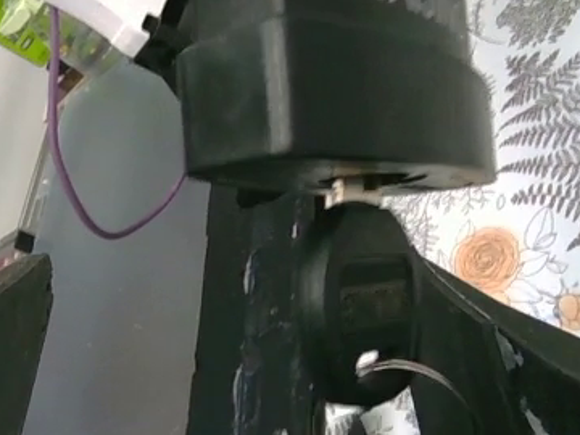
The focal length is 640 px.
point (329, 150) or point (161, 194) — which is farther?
point (161, 194)

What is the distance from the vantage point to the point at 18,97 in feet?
7.90

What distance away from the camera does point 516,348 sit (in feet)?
0.31

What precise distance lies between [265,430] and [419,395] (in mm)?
313

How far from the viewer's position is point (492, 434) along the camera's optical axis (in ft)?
0.32

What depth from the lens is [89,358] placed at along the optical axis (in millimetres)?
621

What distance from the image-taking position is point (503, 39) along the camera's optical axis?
0.42 metres

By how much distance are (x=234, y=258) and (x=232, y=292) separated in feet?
0.10

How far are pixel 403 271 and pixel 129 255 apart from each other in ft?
1.92

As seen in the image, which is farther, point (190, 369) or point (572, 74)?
point (190, 369)

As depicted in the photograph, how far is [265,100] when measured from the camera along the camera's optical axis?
7.1 cm

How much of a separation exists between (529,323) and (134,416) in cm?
48.3

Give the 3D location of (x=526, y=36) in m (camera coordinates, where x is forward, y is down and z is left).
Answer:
(0.411, -0.115, -0.149)

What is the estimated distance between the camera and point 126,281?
0.63m

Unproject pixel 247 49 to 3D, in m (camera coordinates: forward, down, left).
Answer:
(0.072, -0.019, 0.005)

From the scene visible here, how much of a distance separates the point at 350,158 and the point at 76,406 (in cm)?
59.9

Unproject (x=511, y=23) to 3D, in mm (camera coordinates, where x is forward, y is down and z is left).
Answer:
(423, -128, -144)

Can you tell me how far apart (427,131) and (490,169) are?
0.02 m

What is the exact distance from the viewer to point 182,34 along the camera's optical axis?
0.46 m

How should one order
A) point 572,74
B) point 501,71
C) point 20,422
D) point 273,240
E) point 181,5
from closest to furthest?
point 20,422 < point 572,74 < point 501,71 < point 181,5 < point 273,240

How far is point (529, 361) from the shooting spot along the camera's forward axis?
8.9 cm

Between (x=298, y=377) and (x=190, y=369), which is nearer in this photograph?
(x=298, y=377)

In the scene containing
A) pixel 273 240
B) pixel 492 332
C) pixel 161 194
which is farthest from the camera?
pixel 161 194
